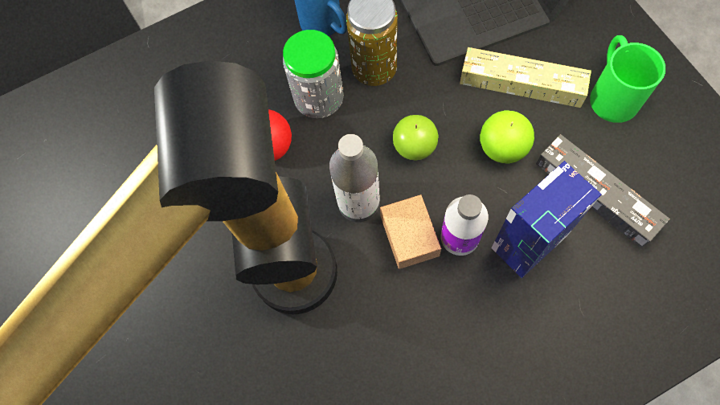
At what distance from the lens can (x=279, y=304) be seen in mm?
881

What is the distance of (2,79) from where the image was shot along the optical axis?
6.665ft

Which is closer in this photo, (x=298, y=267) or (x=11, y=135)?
(x=298, y=267)

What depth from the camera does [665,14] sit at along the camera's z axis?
213.5 cm

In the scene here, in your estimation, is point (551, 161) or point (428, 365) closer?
point (428, 365)

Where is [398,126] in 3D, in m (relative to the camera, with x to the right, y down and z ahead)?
(0.056, -0.112, 0.949)

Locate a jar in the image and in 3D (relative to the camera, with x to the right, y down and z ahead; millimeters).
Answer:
(372, 40), at (18, -230, 911)

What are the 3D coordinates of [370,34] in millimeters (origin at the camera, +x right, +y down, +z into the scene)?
(15, -236, 905)

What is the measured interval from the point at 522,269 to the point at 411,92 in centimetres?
33.6

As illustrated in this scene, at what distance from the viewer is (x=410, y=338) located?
2.922ft

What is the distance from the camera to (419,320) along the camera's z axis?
2.949 feet

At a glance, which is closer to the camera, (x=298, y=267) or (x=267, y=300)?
(x=298, y=267)

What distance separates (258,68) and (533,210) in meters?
0.526

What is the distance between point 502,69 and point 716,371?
1.243 metres

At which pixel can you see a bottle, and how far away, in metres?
(464, 225), 0.831 metres

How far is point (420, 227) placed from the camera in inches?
35.63

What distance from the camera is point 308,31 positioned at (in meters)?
0.918

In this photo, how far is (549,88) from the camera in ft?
3.199

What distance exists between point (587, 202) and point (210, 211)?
1.518 feet

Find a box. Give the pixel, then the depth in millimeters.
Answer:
(544,218), 764 millimeters
